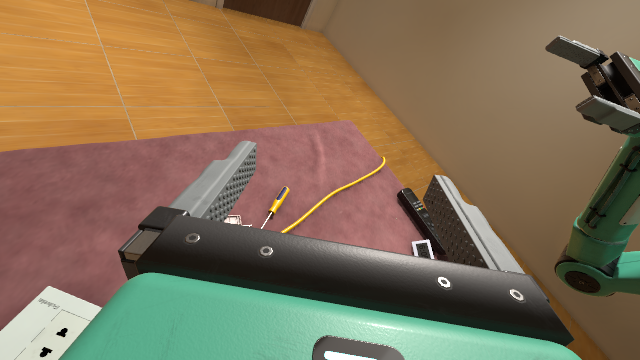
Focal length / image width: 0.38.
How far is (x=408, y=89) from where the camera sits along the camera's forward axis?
218.7cm

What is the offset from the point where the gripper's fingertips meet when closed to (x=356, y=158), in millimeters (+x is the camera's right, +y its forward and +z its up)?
(85, 537, 54)

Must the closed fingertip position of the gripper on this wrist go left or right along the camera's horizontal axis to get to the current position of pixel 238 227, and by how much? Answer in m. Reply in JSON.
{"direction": "left", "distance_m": 0.039}

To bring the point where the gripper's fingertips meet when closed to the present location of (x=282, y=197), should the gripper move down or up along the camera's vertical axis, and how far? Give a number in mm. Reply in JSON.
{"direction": "down", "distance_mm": 38}

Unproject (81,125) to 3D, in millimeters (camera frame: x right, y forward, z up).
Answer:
(-859, 923, 196)

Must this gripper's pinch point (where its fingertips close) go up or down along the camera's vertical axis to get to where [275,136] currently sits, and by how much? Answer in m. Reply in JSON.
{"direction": "up", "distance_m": 0.096}

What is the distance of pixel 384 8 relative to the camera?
218.3 cm

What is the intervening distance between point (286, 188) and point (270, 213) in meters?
0.065

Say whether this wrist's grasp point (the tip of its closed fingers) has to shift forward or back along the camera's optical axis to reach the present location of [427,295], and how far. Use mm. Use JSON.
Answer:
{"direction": "back", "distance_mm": 97}

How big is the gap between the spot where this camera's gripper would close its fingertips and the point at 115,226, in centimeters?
34.2

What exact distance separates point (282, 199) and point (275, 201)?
0.050 ft

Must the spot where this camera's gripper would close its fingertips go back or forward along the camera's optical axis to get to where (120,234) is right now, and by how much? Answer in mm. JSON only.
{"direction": "forward", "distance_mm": 173}

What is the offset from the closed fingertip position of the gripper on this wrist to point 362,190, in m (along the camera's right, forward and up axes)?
(0.090, 0.467, -0.031)

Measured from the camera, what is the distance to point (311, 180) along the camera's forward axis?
56.7 centimetres

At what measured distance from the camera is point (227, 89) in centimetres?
142.8

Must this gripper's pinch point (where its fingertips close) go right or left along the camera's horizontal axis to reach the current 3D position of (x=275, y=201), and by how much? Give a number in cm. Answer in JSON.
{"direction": "left", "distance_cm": 9.6}

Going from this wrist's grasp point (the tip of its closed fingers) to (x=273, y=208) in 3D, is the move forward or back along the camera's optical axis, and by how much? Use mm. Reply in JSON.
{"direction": "forward", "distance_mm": 295}

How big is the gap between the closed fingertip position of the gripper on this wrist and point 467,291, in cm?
10.4

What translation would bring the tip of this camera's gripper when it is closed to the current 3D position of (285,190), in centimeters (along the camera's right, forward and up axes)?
(-8.1, 33.0, -2.5)
